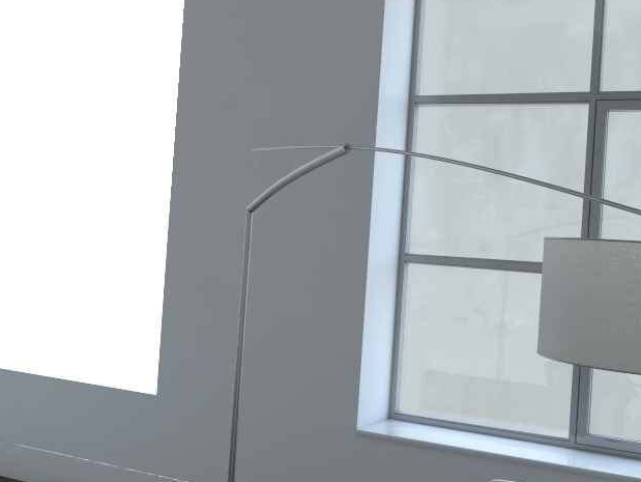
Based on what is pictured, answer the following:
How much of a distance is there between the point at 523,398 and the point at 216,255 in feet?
42.4

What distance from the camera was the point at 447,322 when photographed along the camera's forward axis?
51.5 ft

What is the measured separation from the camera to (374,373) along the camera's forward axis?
429 centimetres

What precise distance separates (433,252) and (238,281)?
11.9 meters

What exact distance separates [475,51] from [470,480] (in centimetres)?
1413

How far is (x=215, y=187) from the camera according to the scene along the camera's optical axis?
182 inches

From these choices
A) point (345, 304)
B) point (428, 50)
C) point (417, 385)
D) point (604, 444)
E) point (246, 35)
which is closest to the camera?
point (604, 444)

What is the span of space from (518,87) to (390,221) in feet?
44.3

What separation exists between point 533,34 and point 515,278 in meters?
4.77

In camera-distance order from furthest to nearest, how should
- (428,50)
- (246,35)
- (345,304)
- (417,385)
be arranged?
1. (428,50)
2. (417,385)
3. (246,35)
4. (345,304)

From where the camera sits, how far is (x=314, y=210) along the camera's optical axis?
433 centimetres

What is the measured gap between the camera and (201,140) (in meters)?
4.67

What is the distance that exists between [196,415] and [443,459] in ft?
4.39

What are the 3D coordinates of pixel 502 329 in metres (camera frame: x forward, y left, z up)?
(16.06, -3.22, -1.55)

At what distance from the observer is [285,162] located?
441 centimetres

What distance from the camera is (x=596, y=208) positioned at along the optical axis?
3964 mm

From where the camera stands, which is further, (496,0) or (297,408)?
(496,0)

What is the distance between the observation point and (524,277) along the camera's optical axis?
1694 cm

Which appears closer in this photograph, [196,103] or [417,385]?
[196,103]

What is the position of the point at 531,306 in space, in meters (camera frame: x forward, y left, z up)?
(16.72, -3.89, -1.20)

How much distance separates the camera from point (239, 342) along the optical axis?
3244mm

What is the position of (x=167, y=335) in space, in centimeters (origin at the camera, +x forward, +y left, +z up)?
(474, 78, -48)
